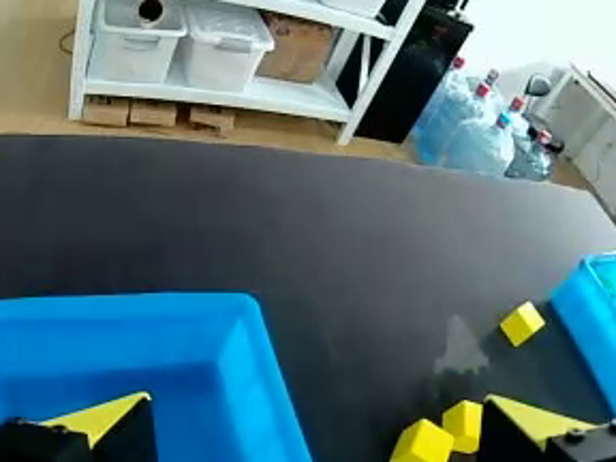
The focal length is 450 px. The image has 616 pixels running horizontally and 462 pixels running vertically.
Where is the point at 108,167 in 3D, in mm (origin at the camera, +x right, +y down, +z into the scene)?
(-175, -56, 366)

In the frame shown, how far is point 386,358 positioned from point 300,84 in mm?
1613

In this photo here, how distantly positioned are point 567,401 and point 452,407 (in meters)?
0.165

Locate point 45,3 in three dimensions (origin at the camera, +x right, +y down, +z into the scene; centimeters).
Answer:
(-138.6, -120.6, 186.5)

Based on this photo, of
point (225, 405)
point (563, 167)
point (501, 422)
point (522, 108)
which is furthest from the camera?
point (563, 167)

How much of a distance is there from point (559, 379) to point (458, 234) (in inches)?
8.03

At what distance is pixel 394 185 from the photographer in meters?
0.519

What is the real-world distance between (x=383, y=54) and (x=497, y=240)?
4.230 ft

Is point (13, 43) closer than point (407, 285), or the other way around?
point (407, 285)

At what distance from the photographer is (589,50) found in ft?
8.447

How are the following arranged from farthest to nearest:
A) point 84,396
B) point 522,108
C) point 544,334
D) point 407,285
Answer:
1. point 522,108
2. point 544,334
3. point 407,285
4. point 84,396

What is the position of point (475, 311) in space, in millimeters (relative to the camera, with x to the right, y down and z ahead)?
(168, 80, 425)

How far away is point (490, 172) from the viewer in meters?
1.708

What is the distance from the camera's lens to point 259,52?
1457 millimetres

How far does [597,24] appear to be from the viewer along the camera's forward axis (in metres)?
2.428

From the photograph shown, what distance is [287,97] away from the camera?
1.702 m

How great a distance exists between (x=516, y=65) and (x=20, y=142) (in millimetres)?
2946

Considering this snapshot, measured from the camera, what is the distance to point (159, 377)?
0.871ft

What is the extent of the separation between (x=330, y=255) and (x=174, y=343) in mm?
180

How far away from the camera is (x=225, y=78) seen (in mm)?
1512

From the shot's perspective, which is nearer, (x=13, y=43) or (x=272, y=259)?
(x=272, y=259)

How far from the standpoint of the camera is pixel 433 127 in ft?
6.528

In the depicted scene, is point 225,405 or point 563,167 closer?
point 225,405
